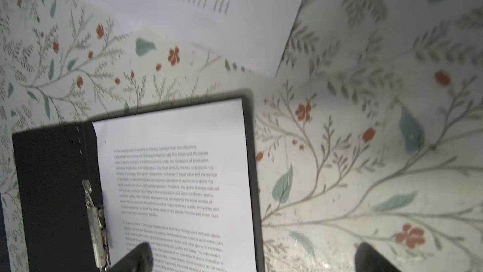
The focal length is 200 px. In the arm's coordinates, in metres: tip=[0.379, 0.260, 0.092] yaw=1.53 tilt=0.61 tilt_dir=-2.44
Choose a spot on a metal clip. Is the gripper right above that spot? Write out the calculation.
Metal clip: pixel (96, 218)
Spot straight below the gripper: (294, 201)
Offset right in the picture ≈ -0.234 m
Offset up in the picture ≈ -0.043 m
Picture right, in the arm's axes = (cos(yaw), sin(yaw)) = (cos(1.53), sin(1.53)) = (0.041, 0.999)
Picture up, in the arm's axes = (-sin(yaw), cos(yaw)) = (-0.999, 0.041)
Move = offset right * picture right + offset up * picture up = -0.234 * (0.041, 0.999) + (-0.043) * (-0.999, 0.041) = (0.033, -0.236) m
Goal = tip + move = (0.379, 0.260) + (0.033, -0.236) = (0.412, 0.024) m
Length of the move = sqrt(0.033^2 + (-0.236)^2) = 0.238 m
Lined up (within 0.02 m)? 0.238 >= 0.02, so no
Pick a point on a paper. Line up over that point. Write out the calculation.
Paper: pixel (172, 157)
Spot straight below the gripper: (294, 201)
Offset right in the picture ≈ -0.125 m
Offset up in the picture ≈ 0.029 m
Picture right, in the arm's axes = (cos(yaw), sin(yaw)) = (cos(1.53), sin(1.53)) = (0.041, 0.999)
Picture up, in the arm's axes = (-sin(yaw), cos(yaw)) = (-0.999, 0.041)
Move = offset right * picture right + offset up * picture up = -0.125 * (0.041, 0.999) + 0.029 * (-0.999, 0.041) = (-0.034, -0.124) m
Goal = tip + move = (0.379, 0.260) + (-0.034, -0.124) = (0.345, 0.136) m
Length of the move = sqrt((-0.034)^2 + (-0.124)^2) = 0.129 m
Lined up already (within 0.02 m)? 0.129 >= 0.02, so no
